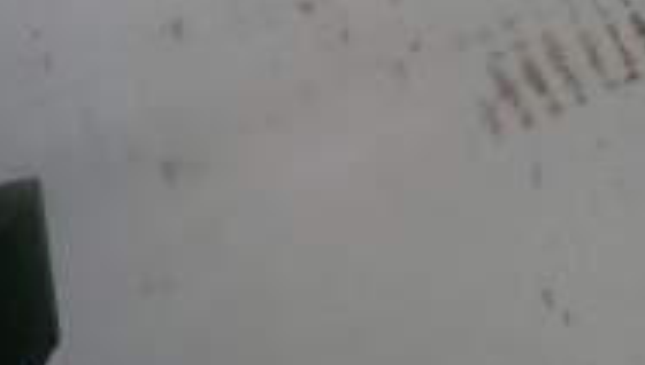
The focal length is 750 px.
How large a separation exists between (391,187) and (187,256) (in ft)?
0.252

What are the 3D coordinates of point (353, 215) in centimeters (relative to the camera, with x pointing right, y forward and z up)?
(1.1, 27.1, -1.2)

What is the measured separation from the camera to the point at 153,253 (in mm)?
266

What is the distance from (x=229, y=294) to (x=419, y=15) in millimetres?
122

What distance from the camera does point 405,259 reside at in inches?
10.71

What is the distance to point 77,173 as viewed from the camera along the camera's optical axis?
26.4cm

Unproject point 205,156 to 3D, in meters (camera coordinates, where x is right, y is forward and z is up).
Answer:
(-0.042, 0.267, 0.009)

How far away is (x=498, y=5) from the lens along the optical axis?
27.5 cm

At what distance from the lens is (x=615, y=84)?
27.8 centimetres

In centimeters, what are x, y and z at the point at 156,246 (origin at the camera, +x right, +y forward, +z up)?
(-5.9, 26.6, -2.3)

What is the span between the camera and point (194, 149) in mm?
267

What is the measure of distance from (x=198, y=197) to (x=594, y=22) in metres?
0.159

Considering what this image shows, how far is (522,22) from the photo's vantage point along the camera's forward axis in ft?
0.903

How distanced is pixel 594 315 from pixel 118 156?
0.597 feet

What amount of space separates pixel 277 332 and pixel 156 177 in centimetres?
7.0

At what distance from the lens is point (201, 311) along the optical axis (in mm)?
267

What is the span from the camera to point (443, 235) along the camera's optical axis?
0.273m

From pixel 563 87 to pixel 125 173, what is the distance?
0.533 ft
